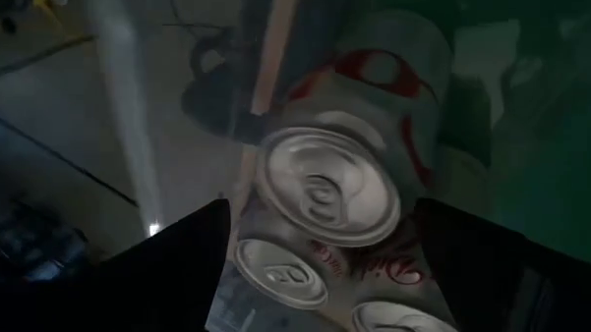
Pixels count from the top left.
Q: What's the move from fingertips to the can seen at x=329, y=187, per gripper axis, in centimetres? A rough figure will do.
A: right: 0, then up: 1, then forward: 1
